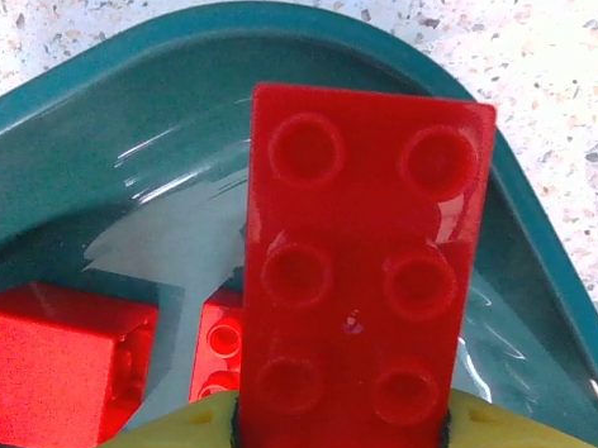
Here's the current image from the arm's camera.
> Which one is less deep in the scene, the spot at [71, 222] or the spot at [360, 380]? Tell me briefly.
Going with the spot at [360, 380].
> Which of the two, the spot at [222, 166] or the spot at [412, 429], is further from the camera? Tell me briefly.
The spot at [222, 166].
> Identify the one closer to the camera: the spot at [387, 442] or the spot at [66, 367]. Tell me briefly.
The spot at [387, 442], I think.
> Does the spot at [70, 382] fall at a range of less than 0.3 m from the camera? (yes/no)
Yes.
